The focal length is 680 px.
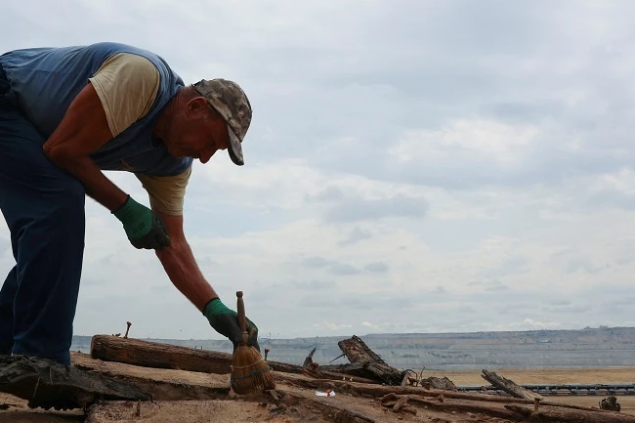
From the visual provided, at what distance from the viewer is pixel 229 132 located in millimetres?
3066

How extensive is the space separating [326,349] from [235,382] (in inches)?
2301

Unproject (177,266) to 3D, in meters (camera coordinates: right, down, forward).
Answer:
(-0.74, 0.29, 3.53)

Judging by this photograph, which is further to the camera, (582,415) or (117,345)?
(117,345)

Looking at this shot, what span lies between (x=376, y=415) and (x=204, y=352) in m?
2.18

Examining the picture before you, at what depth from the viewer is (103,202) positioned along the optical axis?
118 inches

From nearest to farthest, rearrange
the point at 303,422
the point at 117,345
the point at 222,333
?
the point at 303,422 < the point at 222,333 < the point at 117,345

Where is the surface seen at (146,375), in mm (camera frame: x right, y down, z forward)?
(-910, 869, 3562)

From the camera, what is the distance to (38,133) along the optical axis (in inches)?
117

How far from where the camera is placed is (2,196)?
285cm

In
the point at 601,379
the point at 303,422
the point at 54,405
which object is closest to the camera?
the point at 303,422

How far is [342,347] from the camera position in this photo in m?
5.57

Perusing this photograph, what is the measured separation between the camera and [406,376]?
186 inches

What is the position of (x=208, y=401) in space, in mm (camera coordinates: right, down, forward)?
(-448, 779, 2770)

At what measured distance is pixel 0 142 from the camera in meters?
2.88

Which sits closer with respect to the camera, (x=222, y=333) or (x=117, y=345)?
(x=222, y=333)

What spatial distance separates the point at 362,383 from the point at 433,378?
725 mm

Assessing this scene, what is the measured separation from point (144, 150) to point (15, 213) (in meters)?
0.70

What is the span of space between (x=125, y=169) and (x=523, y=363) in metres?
38.2

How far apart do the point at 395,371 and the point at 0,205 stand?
3013mm

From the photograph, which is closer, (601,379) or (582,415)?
(582,415)

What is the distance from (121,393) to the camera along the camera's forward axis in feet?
9.19

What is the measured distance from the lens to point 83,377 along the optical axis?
8.79 ft
